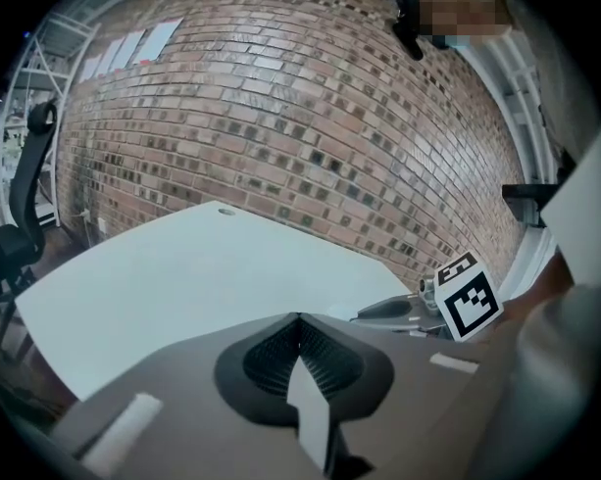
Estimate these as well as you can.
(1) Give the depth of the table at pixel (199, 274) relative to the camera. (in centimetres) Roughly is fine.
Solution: Estimated at 19 centimeters.
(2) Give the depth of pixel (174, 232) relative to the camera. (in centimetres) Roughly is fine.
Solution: Estimated at 24 centimeters.
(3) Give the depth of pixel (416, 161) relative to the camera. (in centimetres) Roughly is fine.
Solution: Estimated at 52 centimeters.
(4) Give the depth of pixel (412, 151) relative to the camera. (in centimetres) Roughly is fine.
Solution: Estimated at 50 centimeters.
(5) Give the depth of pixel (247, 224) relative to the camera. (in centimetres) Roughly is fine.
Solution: Estimated at 44 centimeters.
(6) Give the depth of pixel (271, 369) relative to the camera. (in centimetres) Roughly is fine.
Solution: Estimated at 7 centimeters.
